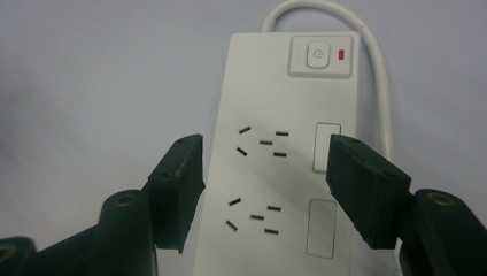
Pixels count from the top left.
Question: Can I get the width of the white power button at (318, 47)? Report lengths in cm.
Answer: 1.3

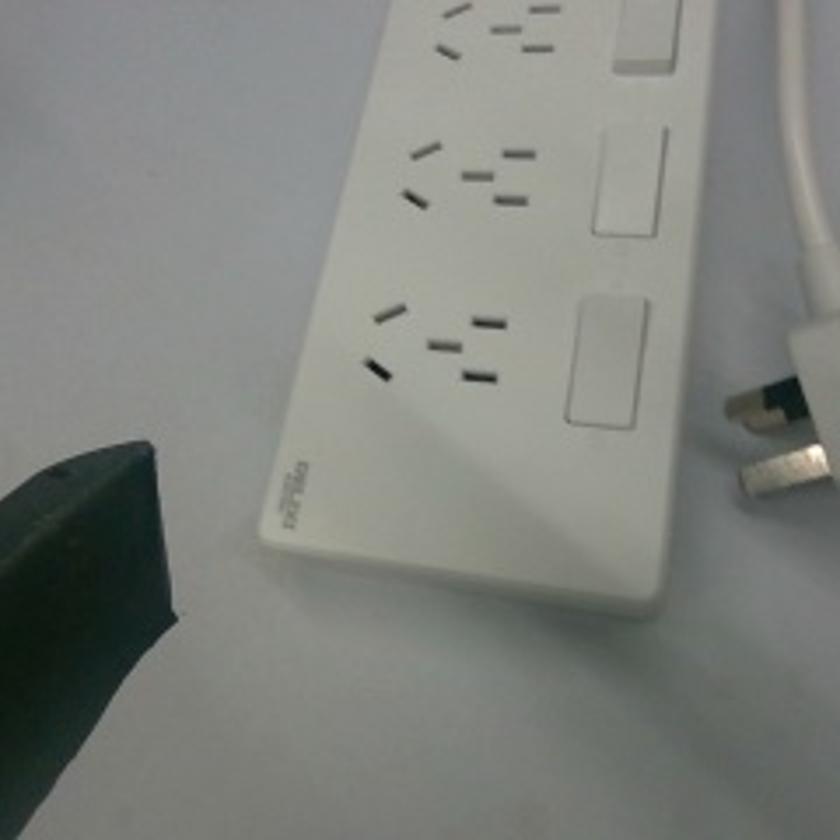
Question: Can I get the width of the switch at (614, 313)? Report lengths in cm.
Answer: 1.3

